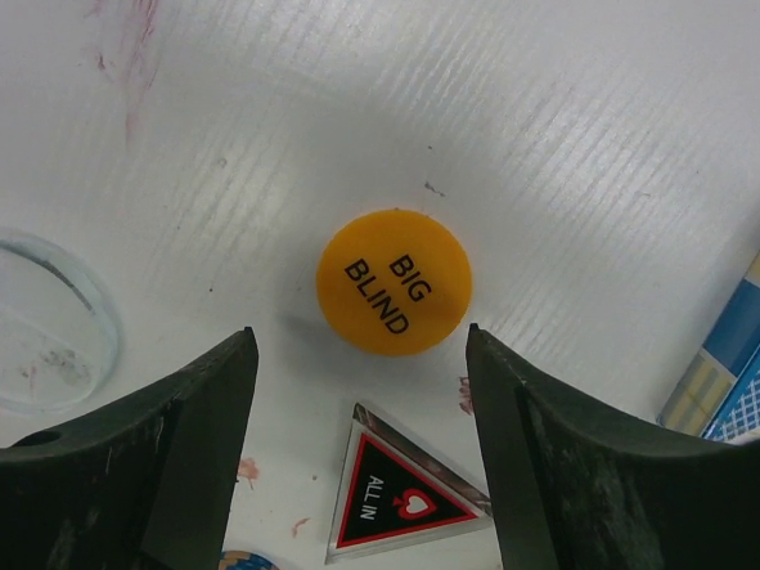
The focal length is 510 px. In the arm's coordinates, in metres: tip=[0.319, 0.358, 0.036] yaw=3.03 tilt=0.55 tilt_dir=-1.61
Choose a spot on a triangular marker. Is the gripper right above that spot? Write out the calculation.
Triangular marker: at (401, 499)
Where the gripper would land: (364, 320)
Error right in the image ≈ 0.013 m
Error up in the image ≈ -0.072 m
Image right, in the arm's axes = (cos(yaw), sin(yaw)) = (cos(3.03), sin(3.03)) = (-0.994, 0.111)
Image up, in the arm's axes = (-sin(yaw), cos(yaw)) = (-0.111, -0.994)
Move = error right * image right + error up * image up = 0.013 * (-0.994, 0.111) + (-0.072) * (-0.111, -0.994) = (-0.005, 0.073) m
Goal = tip + move = (0.319, 0.358) + (-0.005, 0.073) = (0.314, 0.431) m
Length of the move = sqrt((-0.005)^2 + 0.073^2) = 0.073 m
Lined up (within 0.02 m)? 0.073 >= 0.02, so no
